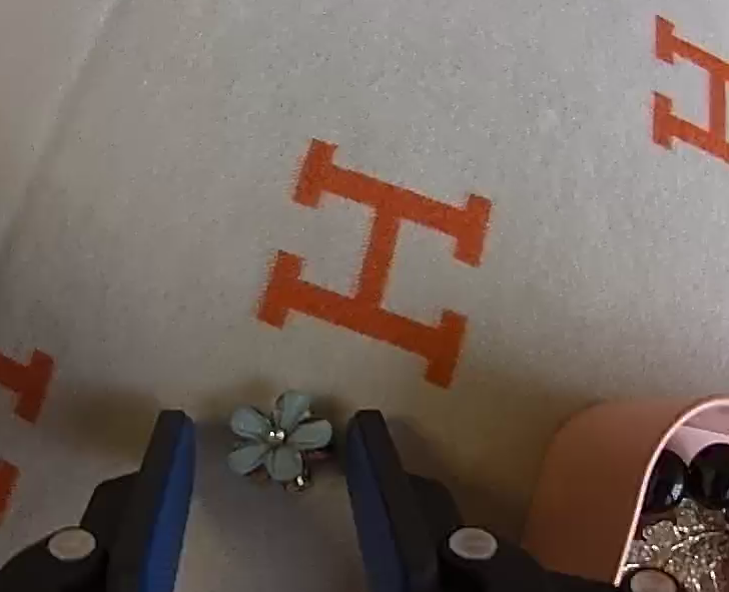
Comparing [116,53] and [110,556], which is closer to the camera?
[110,556]

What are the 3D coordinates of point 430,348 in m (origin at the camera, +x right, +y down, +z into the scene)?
(0.015, 0.012, 0.136)

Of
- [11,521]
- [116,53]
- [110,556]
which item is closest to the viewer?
[110,556]

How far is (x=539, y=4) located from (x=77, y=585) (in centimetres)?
16.9

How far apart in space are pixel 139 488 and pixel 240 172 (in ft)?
0.26

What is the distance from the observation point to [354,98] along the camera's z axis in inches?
5.65

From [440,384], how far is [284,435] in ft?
0.12

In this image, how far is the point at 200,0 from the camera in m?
0.15

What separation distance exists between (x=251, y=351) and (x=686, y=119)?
13.2cm

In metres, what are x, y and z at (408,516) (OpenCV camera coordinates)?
(0.007, 0.033, 0.089)

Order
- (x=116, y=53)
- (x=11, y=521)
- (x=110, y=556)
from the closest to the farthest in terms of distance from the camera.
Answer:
(x=110, y=556) → (x=11, y=521) → (x=116, y=53)

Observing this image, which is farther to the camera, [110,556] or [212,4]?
[212,4]

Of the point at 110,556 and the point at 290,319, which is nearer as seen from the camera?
the point at 110,556

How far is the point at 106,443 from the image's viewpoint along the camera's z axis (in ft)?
0.42

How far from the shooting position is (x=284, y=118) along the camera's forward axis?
142 mm

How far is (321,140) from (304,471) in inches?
2.97

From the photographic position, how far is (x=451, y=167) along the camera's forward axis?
0.14 metres

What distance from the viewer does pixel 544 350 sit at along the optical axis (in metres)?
0.14

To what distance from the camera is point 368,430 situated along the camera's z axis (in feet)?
0.37

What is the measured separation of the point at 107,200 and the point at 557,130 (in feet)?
0.37

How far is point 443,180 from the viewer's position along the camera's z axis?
0.14 meters

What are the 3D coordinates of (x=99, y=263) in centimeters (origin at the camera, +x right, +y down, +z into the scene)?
(-6.1, -0.7, 13.3)

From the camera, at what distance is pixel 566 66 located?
150 mm
